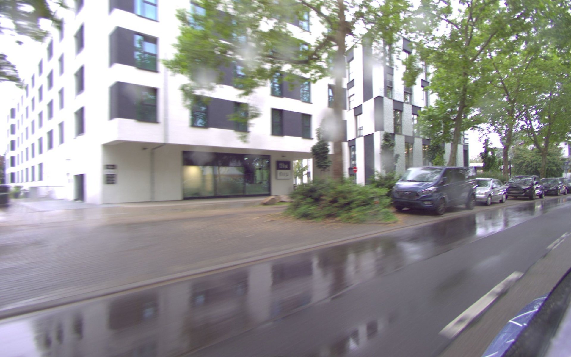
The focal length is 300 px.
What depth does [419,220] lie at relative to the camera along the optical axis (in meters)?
9.96

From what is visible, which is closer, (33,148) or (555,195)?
(555,195)

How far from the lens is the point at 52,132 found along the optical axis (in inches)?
1213

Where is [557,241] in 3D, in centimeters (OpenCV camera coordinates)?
(649, 149, 694)

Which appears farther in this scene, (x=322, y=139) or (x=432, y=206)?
(x=322, y=139)

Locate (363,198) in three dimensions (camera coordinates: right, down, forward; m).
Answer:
(2.95, 0.82, 10.64)

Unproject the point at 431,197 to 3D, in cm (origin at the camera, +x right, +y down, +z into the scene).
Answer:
(584, 82, 1153)

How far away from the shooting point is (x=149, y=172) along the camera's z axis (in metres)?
20.5

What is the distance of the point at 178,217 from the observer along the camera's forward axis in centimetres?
1106

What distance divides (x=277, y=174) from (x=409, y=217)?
1679cm

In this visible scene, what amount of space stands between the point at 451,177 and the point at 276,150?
16.4 m

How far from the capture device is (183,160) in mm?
22119

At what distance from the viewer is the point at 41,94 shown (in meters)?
35.5

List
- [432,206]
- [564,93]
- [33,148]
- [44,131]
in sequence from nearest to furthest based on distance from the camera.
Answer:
[432,206] < [564,93] < [44,131] < [33,148]

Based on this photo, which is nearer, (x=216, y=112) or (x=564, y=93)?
(x=216, y=112)

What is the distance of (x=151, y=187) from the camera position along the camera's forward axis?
808 inches

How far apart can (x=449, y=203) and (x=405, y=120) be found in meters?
24.7

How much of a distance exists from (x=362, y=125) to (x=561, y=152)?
44743 millimetres

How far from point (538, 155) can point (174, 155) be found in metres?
65.5

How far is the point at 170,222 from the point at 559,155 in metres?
70.3

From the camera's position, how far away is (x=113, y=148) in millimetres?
19227

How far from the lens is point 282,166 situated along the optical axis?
27157mm

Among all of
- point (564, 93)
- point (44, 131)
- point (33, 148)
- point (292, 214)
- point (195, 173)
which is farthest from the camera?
point (195, 173)
